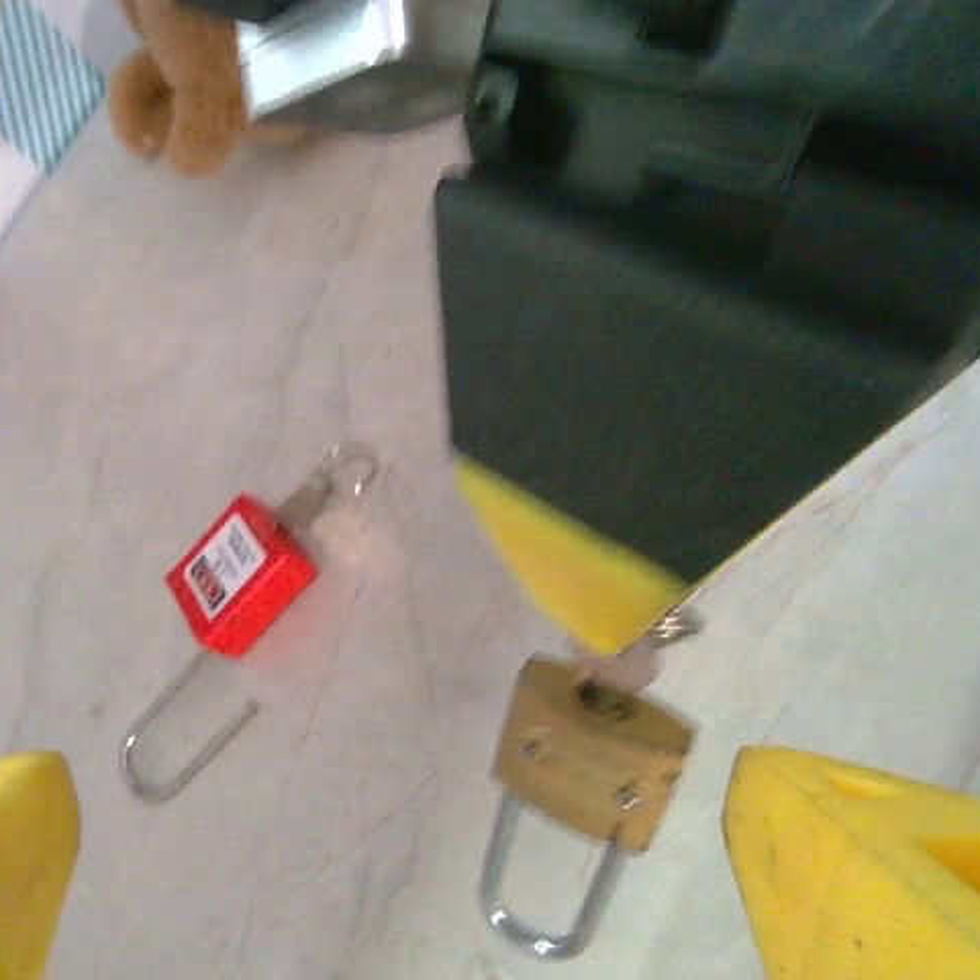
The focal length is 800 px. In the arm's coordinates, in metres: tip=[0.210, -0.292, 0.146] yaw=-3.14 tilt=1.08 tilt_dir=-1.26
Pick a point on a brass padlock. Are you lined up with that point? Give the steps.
Brass padlock: pixel (593, 750)
Where the gripper would land, going straight down: (668, 885)
Gap right in the image: about 0.010 m (measured parallel to the ground, though from here the point appears left of the landing spot)
Gap up in the image: about 0.013 m
Image right, in the arm's axes = (cos(yaw), sin(yaw)) = (cos(-3.14), sin(-3.14)) = (-1.000, -0.002)
Image up, in the arm's axes = (-sin(yaw), cos(yaw)) = (0.002, -1.000)
Move = gap right * image right + gap up * image up = 0.010 * (-1.000, -0.002) + 0.013 * (0.002, -1.000) = (-0.010, -0.013) m
Goal = tip + move = (0.210, -0.292) + (-0.010, -0.013) = (0.200, -0.305) m
Length of the move = sqrt((-0.010)^2 + (-0.013)^2) = 0.016 m
Lined up (within 0.02 m)? 0.016 < 0.02, so yes
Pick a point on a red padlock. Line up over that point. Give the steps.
Red padlock: pixel (243, 578)
Where the gripper would land, going straight down: (668, 885)
Gap right in the image: about -0.121 m
Gap up in the image: about 0.101 m
Image right, in the arm's axes = (cos(yaw), sin(yaw)) = (cos(-3.14), sin(-3.14)) = (-1.000, -0.002)
Image up, in the arm's axes = (-sin(yaw), cos(yaw)) = (0.002, -1.000)
Move = gap right * image right + gap up * image up = -0.121 * (-1.000, -0.002) + 0.101 * (0.002, -1.000) = (0.121, -0.101) m
Goal = tip + move = (0.210, -0.292) + (0.121, -0.101) = (0.331, -0.393) m
Length of the move = sqrt(0.121^2 + (-0.101)^2) = 0.158 m
Lined up already (within 0.02 m)? 0.158 >= 0.02, so no
